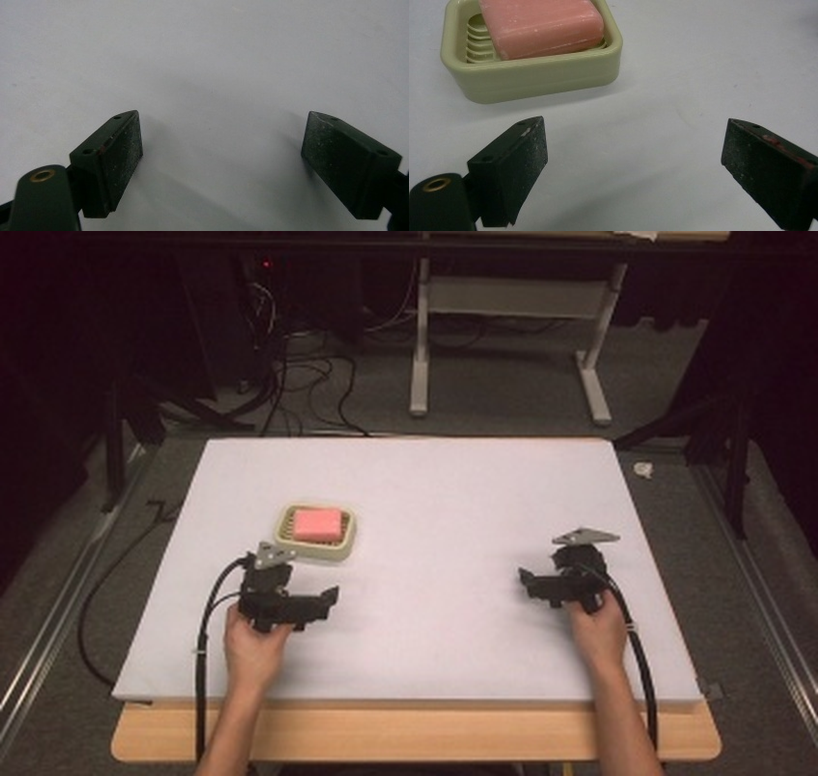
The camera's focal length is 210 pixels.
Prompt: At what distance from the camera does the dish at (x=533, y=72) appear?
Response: 142 millimetres.

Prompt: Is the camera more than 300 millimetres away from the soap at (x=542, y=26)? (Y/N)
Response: N.

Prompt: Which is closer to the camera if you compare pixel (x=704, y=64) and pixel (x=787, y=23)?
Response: Pixel (x=704, y=64).

